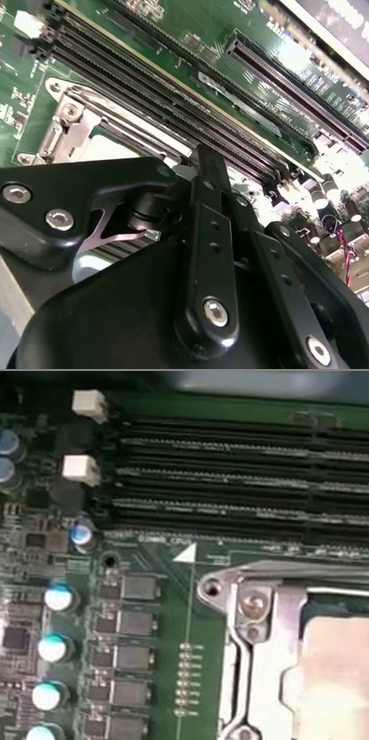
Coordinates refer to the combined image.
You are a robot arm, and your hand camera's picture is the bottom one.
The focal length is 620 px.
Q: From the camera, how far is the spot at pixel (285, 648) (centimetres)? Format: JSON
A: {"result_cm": 17.6}
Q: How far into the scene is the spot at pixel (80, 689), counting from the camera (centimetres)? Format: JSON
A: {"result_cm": 18.3}
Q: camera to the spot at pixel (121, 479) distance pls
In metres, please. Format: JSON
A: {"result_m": 0.193}
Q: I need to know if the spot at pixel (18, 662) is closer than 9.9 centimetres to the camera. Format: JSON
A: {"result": false}
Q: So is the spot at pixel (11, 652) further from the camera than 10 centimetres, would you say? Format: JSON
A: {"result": true}
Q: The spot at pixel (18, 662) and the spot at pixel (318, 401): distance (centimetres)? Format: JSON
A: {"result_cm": 12.5}
